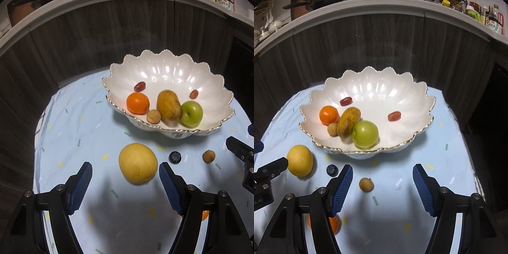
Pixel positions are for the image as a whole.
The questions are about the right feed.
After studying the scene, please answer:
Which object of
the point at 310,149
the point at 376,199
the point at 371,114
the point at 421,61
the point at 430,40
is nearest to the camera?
the point at 376,199

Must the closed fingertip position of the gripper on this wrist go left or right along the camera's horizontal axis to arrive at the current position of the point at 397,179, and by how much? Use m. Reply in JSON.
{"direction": "right", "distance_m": 0.024}

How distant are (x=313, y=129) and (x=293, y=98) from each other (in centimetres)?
27.9

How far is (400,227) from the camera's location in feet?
0.420

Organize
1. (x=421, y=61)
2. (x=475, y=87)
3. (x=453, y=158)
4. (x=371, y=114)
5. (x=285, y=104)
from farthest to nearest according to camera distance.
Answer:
(x=475, y=87) → (x=421, y=61) → (x=285, y=104) → (x=371, y=114) → (x=453, y=158)

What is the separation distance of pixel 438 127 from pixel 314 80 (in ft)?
2.042

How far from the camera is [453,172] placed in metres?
0.178

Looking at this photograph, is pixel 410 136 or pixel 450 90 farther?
pixel 450 90

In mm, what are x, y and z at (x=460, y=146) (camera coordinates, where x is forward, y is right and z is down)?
(209, 165, 38)

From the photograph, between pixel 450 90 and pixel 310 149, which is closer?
pixel 310 149

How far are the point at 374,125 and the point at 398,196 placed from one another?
0.123 meters

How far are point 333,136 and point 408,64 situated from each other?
0.448m

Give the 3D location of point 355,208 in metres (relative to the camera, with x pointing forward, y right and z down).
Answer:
(0.151, -0.040, 0.125)

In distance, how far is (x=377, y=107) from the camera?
0.993 feet

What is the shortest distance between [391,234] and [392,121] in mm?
218

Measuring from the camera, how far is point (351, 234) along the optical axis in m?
0.120

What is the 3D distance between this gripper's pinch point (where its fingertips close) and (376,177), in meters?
0.073

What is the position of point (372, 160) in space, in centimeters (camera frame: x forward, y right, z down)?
(20.9, -1.6, 5.9)

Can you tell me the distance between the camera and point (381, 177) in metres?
0.187

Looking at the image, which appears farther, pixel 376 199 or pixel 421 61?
pixel 421 61

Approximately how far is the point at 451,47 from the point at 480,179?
706mm

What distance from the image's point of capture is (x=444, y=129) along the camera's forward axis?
0.804 feet

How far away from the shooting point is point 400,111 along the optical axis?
28.5 centimetres

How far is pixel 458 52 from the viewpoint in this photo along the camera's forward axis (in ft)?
1.280

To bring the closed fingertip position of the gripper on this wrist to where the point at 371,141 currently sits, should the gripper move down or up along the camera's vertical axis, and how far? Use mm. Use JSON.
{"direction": "up", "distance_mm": 21}

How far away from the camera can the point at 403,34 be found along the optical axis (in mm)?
378

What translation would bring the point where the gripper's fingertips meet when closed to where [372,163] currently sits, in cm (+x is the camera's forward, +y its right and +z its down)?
(7.8, -1.7, 1.9)
